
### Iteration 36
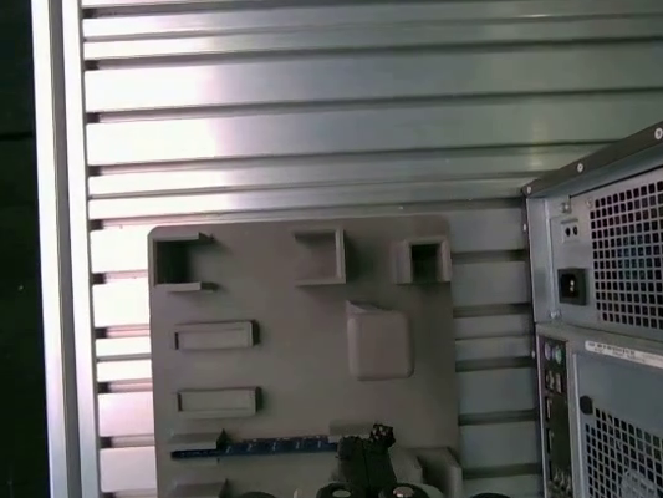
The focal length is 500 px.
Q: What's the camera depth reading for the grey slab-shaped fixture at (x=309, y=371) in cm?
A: 35.2 cm
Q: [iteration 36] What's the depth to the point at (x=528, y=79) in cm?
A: 37.6 cm
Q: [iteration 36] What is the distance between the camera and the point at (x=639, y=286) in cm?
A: 25.6 cm

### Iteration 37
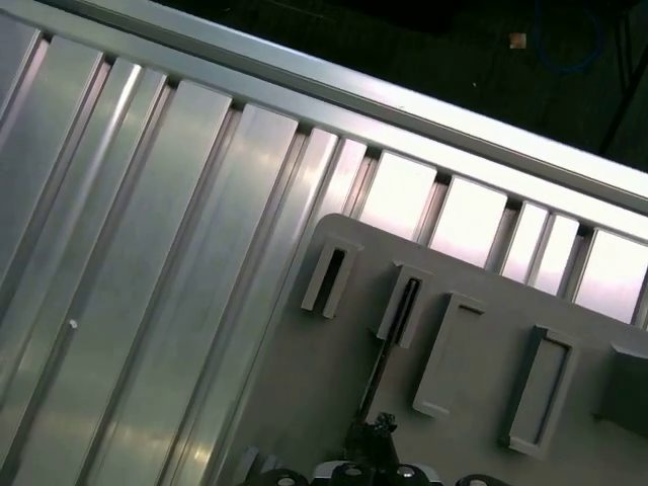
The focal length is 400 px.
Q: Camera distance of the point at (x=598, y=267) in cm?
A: 21.0 cm
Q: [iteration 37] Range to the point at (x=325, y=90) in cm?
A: 21.4 cm
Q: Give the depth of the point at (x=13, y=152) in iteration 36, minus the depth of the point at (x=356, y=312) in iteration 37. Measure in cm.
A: 101.3 cm
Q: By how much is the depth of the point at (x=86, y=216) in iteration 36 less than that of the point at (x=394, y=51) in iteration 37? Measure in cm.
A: 70.2 cm
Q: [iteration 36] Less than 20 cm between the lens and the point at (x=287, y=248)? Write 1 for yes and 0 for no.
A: 0
